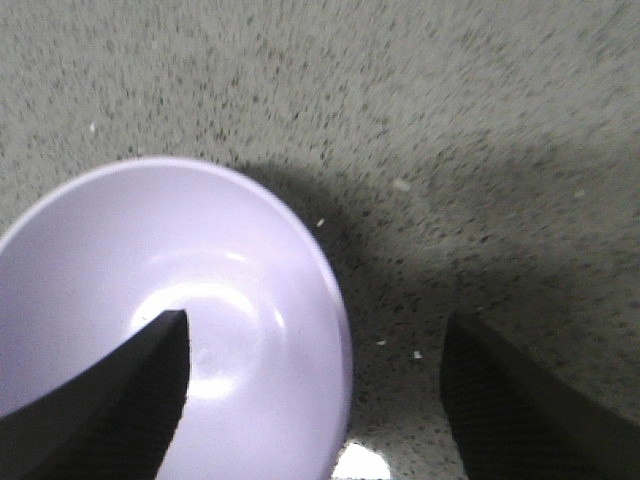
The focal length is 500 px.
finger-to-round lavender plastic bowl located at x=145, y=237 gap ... 10.1cm
